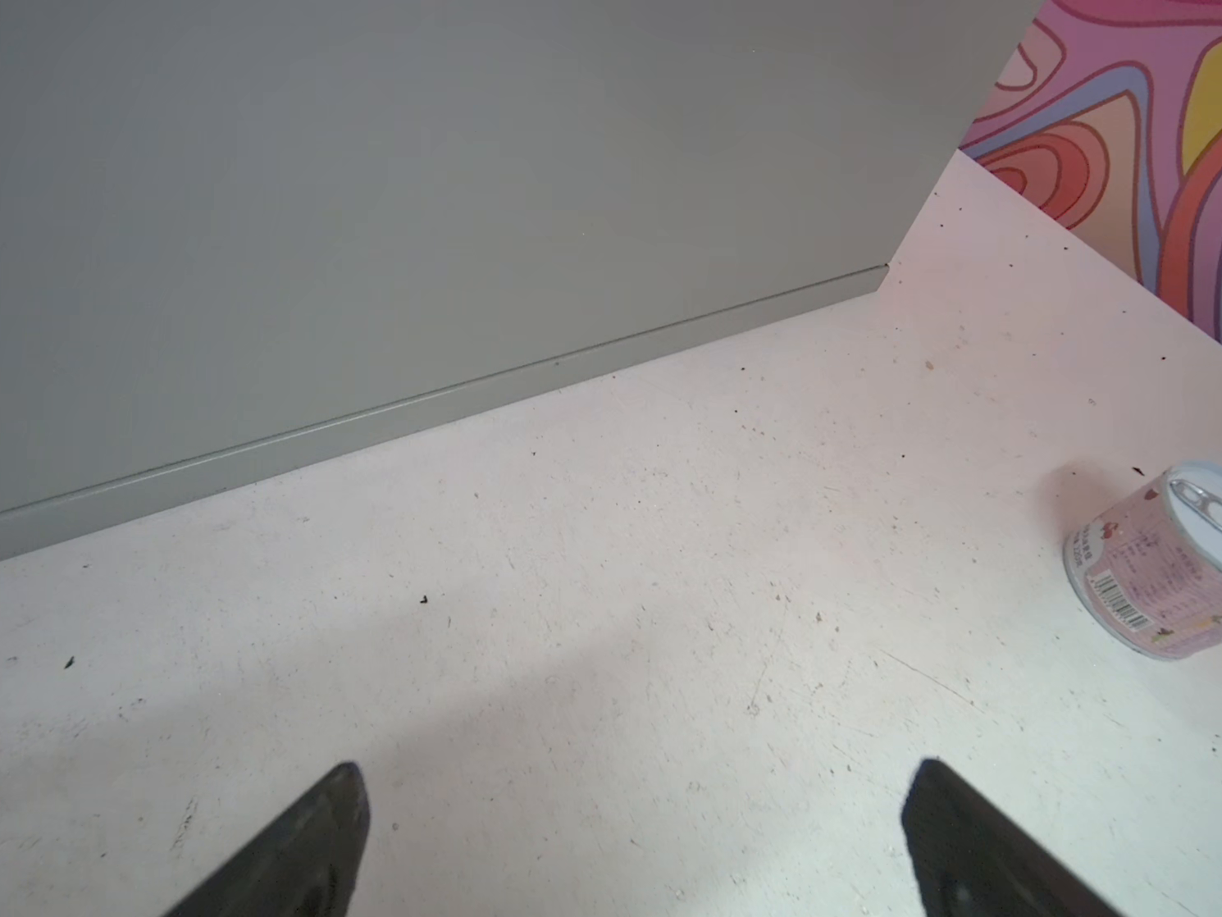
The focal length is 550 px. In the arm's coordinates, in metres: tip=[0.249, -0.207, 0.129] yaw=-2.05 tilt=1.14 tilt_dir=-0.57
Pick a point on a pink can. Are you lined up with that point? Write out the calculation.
Pink can: pixel (1196, 562)
Spot straight below the gripper: (560, 874)
Offset right in the picture ≈ 0.268 m
Offset up in the picture ≈ 0.105 m
Picture right, in the arm's axes = (cos(yaw), sin(yaw)) = (cos(-2.05), sin(-2.05)) = (-0.461, -0.887)
Picture up, in the arm's axes = (-sin(yaw), cos(yaw)) = (0.887, -0.461)
Move = offset right × picture right + offset up × picture up = 0.268 × (-0.461, -0.887) + 0.105 × (0.887, -0.461) = (-0.030, -0.286) m
Target = tip + move = (0.249, -0.207) + (-0.030, -0.286) = (0.219, -0.493) m
Length of the move = √((-0.030)² + (-0.286)²) = 0.288 m
Lined up (within 0.02 m)? 0.288 ≥ 0.02, so no
